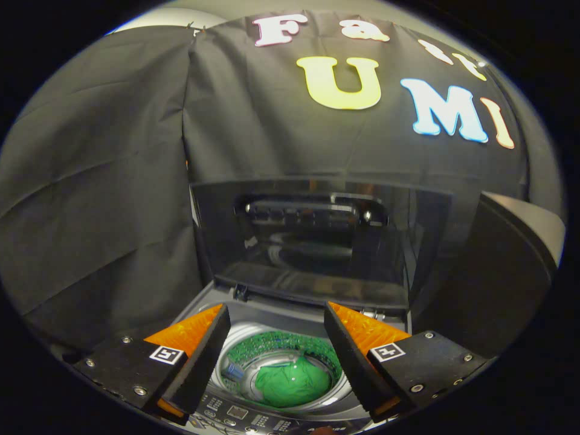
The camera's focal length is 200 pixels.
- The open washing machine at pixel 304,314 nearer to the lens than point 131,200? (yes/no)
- Yes
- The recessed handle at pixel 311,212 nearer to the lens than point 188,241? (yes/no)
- Yes
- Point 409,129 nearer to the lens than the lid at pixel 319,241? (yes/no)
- No
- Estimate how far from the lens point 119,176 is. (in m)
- About 0.458 m
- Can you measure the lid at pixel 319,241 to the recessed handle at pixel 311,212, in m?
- About 0.051 m
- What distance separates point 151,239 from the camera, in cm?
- About 58.1 cm
